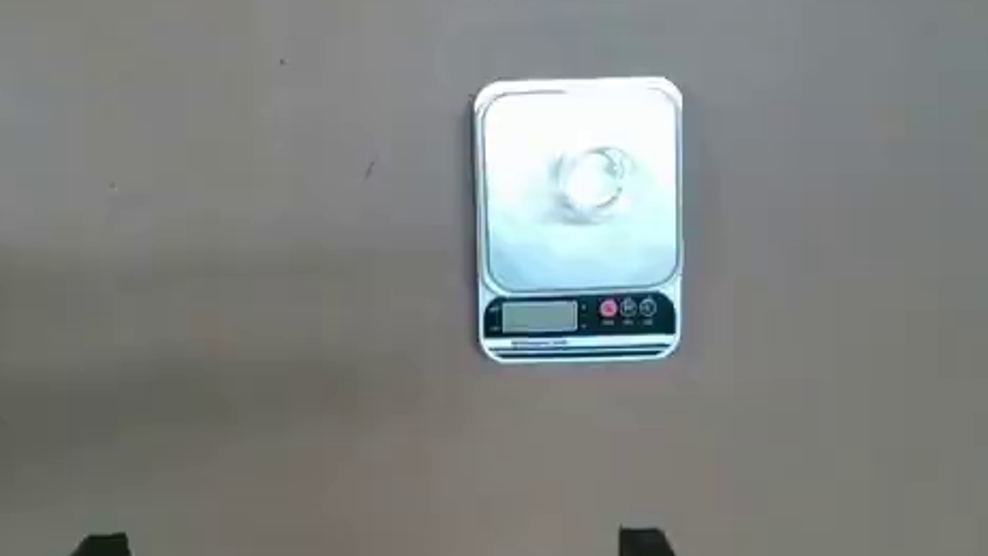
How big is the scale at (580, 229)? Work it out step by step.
Physical size ≈ 20.1 cm
Edge pixels: (576, 80), (580, 360)
Size in the image = √((580 − 576)² + (360 − 80)²) = 280 px
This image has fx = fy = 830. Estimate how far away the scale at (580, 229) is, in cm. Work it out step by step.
Depth = focal length × physical size ÷ size in the image = 830 × 20.1 ÷ 280 = 59.6 cm
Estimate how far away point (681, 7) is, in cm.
59.1
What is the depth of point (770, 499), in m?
0.635
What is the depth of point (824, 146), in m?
0.602
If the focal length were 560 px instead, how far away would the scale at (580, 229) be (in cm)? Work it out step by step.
Depth = focal length × physical size ÷ size in the image = 560 × 20.1 ÷ 280 = 40.2 cm
